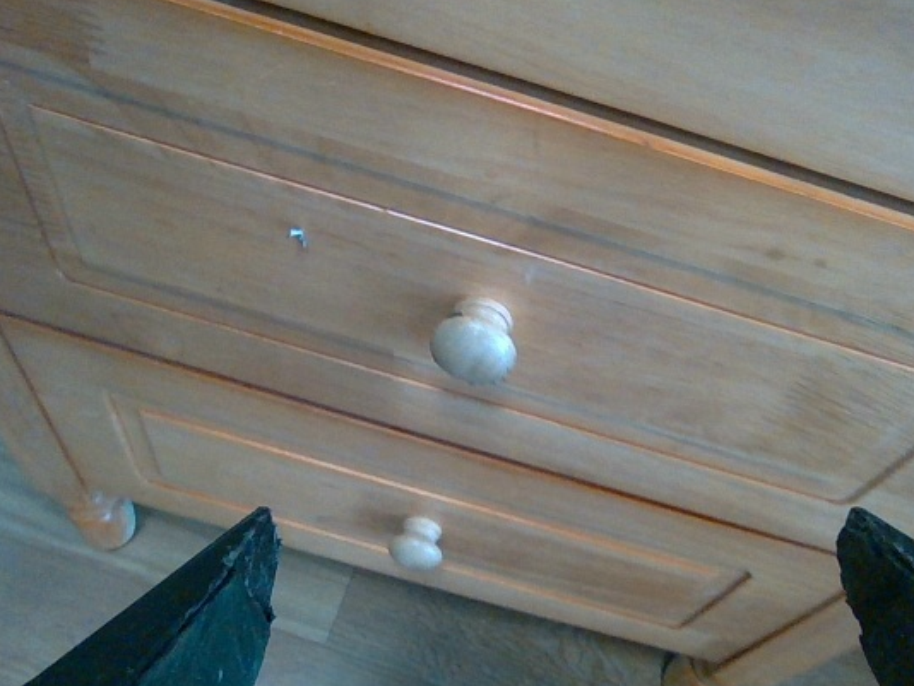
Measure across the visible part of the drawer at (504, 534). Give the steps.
Actual size ≈ 36.5 cm
Endpoints: (42, 401), (793, 618)
Size in pixels = √((793 − 42)² + (618 − 401)²) = 782 px
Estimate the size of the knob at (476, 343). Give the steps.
Actual size ≈ 2.5 cm
Endpoints: (459, 379), (497, 303)
Size in pixels = √((497 − 459)² + (379 − 303)²) = 85 px
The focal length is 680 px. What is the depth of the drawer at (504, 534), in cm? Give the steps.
Depth = focal length × actual size ÷ size in pixels = 680 × 36.5 ÷ 782 = 31.7 cm
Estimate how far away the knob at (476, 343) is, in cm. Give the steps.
Depth = focal length × actual size ÷ size in pixels = 680 × 2.5 ÷ 85 = 20.0 cm
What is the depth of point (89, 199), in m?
0.205
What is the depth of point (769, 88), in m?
0.144
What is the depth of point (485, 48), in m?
0.150
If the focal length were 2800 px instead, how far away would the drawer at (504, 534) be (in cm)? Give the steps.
Depth = focal length × actual size ÷ size in pixels = 2800 × 36.5 ÷ 782 = 130.7 cm
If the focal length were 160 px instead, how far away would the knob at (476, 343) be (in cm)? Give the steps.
Depth = focal length × actual size ÷ size in pixels = 160 × 2.5 ÷ 85 = 4.7 cm
